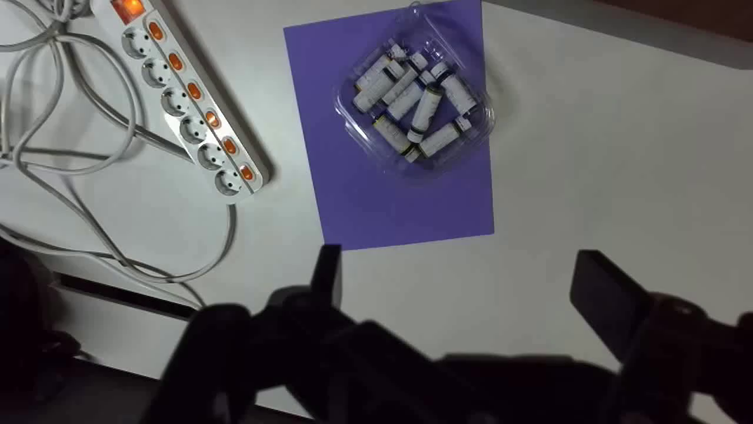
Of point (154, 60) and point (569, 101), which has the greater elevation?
It's point (154, 60).
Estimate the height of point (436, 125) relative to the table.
Its height is 16 millimetres.
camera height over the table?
It's 613 millimetres up.
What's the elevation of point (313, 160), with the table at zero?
Its height is 0 millimetres.
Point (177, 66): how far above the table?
It's 31 millimetres up.
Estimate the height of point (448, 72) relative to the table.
It's 20 millimetres up.
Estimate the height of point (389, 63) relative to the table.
Its height is 29 millimetres.
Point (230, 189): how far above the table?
It's 23 millimetres up.
